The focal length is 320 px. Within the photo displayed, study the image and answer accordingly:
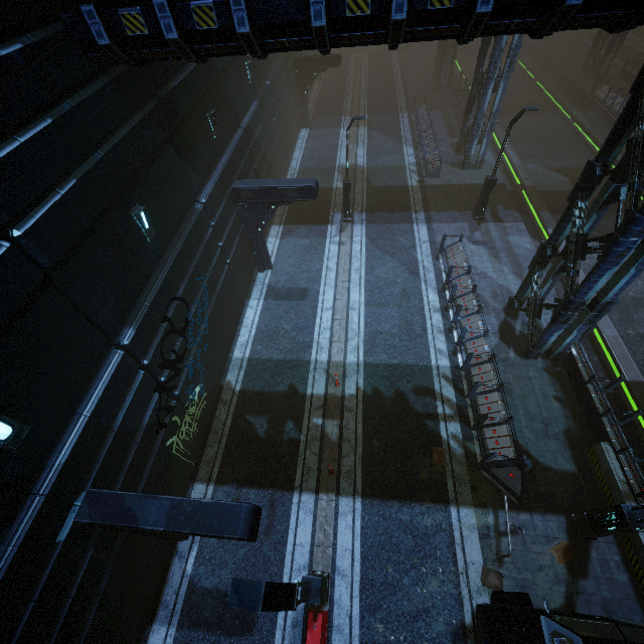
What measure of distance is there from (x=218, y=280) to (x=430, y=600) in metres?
12.2

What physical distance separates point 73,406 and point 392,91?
123 feet

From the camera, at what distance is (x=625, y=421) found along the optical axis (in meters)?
10.8

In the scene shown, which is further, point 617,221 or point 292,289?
point 292,289

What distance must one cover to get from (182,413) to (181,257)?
4.91 meters

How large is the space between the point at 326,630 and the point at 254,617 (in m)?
2.05

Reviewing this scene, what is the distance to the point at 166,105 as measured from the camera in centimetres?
904

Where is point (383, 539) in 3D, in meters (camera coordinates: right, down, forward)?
(1.88, 6.63, 9.80)

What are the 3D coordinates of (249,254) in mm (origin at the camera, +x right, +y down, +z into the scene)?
(-3738, -3480, 16500)

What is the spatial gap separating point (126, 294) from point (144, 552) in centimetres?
710

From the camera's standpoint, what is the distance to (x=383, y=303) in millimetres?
15484

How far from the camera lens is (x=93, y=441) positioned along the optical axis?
6.79m

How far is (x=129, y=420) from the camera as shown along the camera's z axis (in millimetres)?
7855

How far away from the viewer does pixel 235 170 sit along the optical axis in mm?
14352

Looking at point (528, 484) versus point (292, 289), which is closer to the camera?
point (528, 484)

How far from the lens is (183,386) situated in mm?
10250

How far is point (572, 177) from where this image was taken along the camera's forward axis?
73.7ft

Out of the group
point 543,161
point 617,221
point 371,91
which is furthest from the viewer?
point 371,91

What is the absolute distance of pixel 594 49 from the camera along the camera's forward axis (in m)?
29.7

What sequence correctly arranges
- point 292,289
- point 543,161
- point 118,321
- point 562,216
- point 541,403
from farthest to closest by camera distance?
point 543,161 → point 292,289 → point 541,403 → point 562,216 → point 118,321

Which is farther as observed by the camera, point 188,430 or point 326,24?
point 188,430

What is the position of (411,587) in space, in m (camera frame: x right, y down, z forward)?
(2.51, 7.48, 9.09)

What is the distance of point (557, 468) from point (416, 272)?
9940mm
